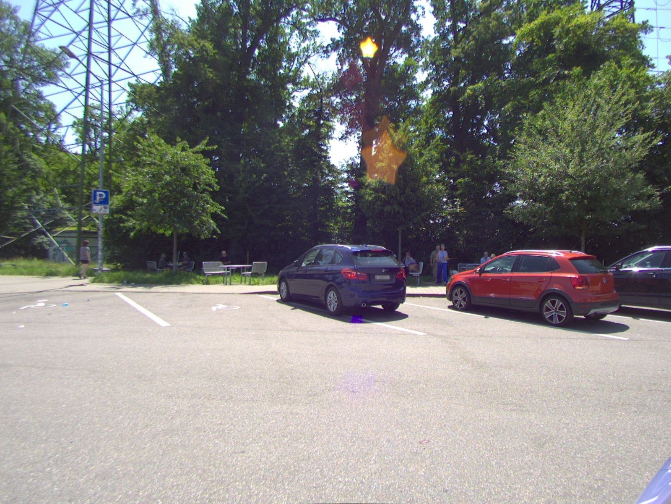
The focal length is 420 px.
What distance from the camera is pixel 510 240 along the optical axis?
23.0 meters

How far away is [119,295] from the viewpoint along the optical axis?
42.6ft

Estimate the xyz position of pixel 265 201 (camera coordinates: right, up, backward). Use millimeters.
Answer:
(-4400, 3086, -26485)

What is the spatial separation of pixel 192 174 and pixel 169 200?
1849 millimetres

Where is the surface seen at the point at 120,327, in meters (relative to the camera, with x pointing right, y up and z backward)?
(-3.95, -1.33, -7.84)

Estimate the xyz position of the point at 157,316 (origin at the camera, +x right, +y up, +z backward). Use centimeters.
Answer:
(-376, -132, -898)

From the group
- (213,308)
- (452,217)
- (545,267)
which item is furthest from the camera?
(452,217)

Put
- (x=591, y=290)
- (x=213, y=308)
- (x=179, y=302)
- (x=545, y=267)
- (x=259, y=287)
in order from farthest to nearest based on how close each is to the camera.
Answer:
(x=259, y=287)
(x=179, y=302)
(x=213, y=308)
(x=545, y=267)
(x=591, y=290)

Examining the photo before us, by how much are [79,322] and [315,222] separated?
2252cm

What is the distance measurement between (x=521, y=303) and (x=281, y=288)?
6340mm

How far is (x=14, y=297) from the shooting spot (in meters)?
12.4

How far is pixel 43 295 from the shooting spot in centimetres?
1312

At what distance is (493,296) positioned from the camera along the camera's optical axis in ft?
30.6

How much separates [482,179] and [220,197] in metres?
17.6

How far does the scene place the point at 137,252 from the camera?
30860 mm

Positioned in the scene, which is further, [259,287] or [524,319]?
[259,287]

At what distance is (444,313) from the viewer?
31.1ft

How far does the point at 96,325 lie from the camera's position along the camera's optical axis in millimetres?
7985

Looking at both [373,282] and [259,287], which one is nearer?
[373,282]

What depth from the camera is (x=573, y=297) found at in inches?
307

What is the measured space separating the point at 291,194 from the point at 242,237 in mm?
4399

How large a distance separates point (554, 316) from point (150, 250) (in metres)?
28.5
